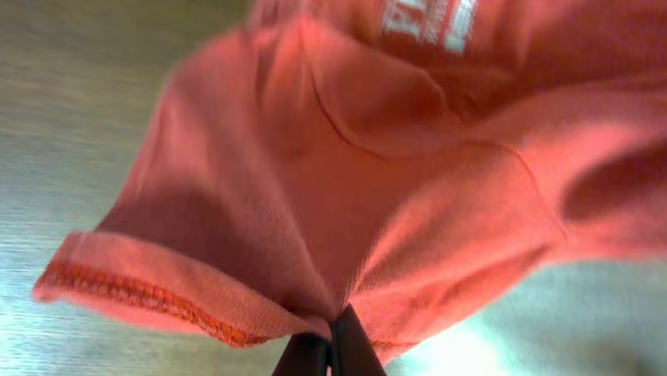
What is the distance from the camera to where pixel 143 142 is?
250 millimetres

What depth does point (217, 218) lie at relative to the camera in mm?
228

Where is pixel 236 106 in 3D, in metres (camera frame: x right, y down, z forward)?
(-0.063, -0.053, 0.247)

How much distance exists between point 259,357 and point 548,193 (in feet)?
0.797

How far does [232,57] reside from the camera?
0.249 meters

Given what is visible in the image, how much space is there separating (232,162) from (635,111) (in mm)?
287

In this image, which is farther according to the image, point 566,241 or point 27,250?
point 566,241

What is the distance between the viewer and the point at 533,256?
0.285 meters

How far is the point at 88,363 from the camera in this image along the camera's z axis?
0.875 feet

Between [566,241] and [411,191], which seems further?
[566,241]

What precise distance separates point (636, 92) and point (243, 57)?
0.286 m

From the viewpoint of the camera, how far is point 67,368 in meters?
0.265

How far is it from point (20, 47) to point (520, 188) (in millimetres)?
335

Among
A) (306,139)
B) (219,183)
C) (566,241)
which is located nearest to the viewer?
(219,183)

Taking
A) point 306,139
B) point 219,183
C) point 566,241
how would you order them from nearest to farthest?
point 219,183 < point 306,139 < point 566,241

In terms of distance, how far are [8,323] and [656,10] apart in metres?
0.518

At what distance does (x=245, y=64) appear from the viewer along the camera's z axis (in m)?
0.250

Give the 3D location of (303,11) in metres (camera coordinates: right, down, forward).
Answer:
(-0.020, -0.117, 0.251)

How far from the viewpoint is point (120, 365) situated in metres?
0.270

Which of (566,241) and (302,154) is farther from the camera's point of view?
(566,241)

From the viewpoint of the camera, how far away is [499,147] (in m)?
0.263

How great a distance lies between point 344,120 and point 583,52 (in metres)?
0.190

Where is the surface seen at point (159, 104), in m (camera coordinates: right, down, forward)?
(-0.113, -0.054, 0.246)
